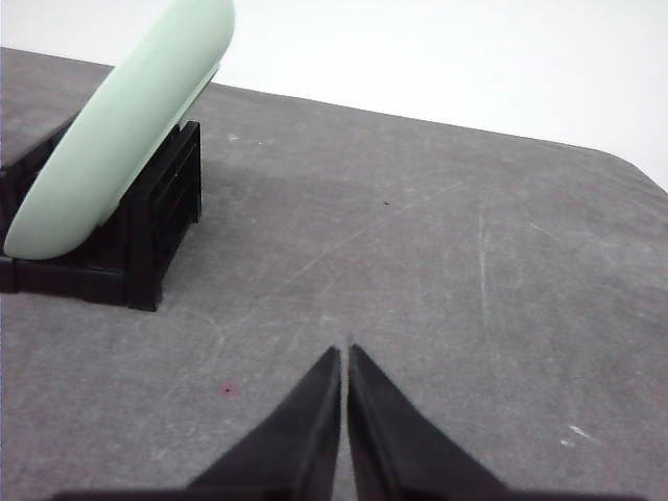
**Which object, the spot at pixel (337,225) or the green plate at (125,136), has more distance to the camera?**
the spot at pixel (337,225)

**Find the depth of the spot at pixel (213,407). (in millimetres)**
about 239 millimetres

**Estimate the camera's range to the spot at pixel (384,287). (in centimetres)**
about 35 centimetres

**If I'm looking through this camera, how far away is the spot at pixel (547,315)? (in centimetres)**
about 35 centimetres

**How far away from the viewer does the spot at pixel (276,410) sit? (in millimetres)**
about 88 millimetres

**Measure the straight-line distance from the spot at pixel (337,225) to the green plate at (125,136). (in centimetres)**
about 22 centimetres

